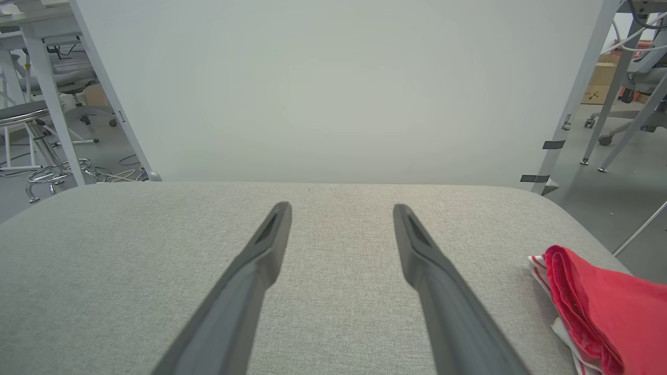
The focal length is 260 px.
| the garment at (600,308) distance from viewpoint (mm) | 227 |
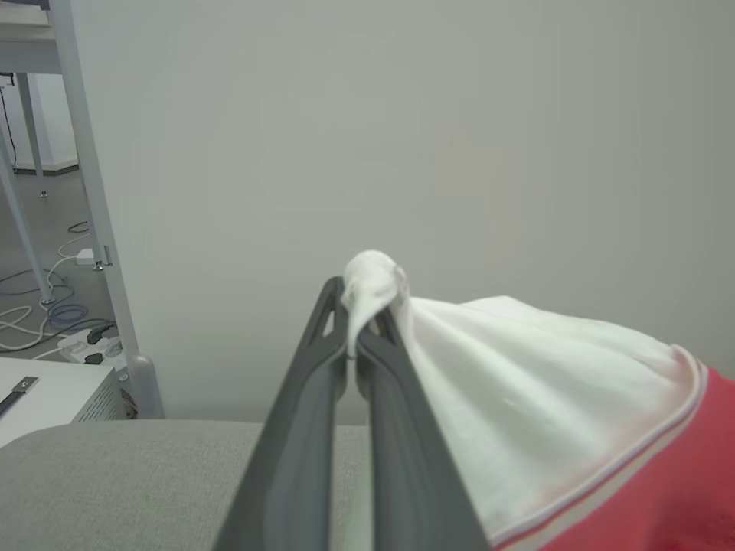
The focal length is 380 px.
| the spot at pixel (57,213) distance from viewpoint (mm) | 1899 |
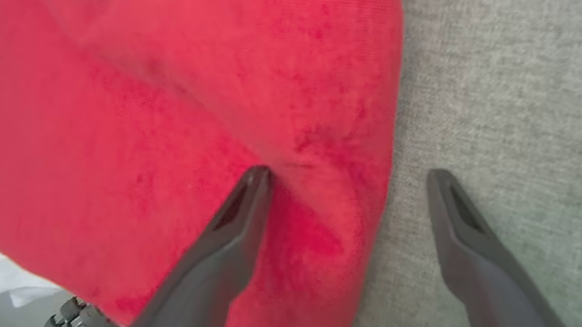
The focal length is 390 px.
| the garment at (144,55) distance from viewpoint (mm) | 106 |
